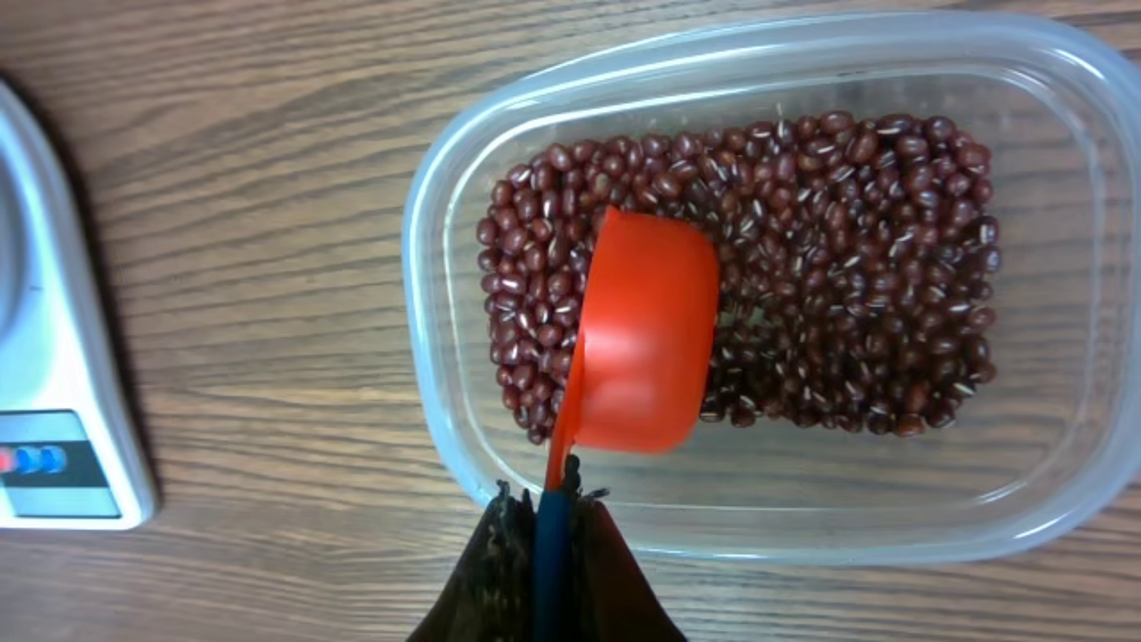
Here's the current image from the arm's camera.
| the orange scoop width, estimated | 1.2 in |
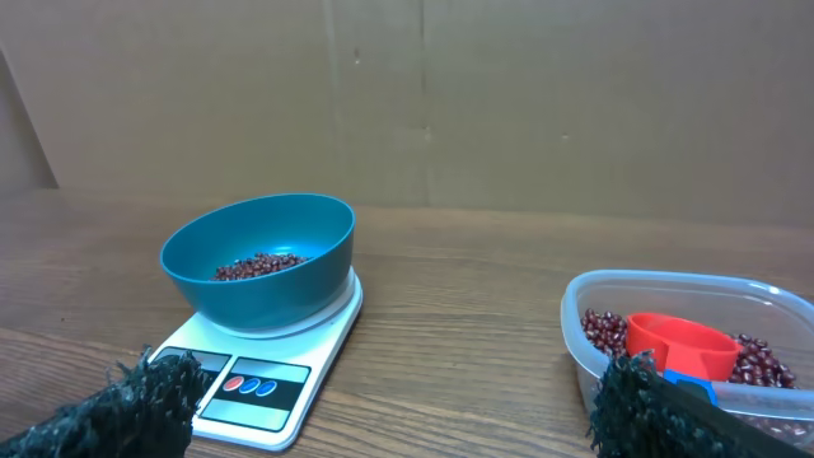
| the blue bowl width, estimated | 5.3 in |
